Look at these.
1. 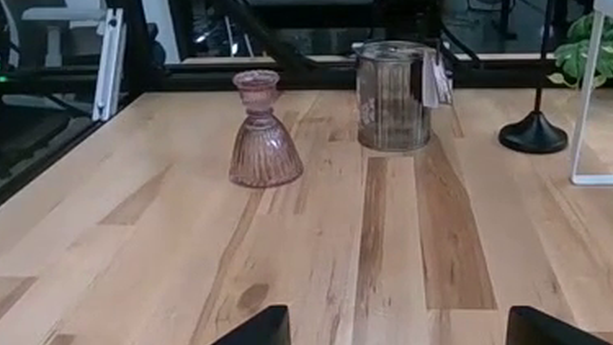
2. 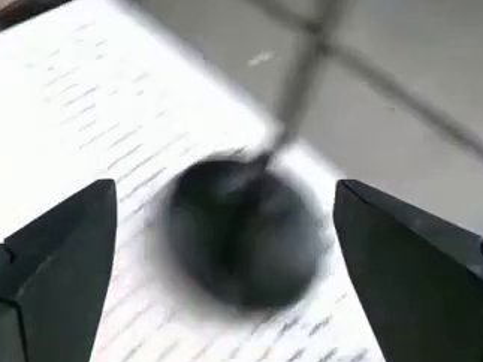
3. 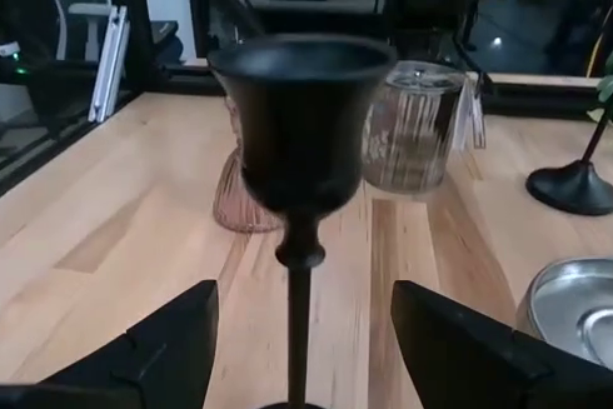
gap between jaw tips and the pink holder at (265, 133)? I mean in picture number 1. about 15.3in
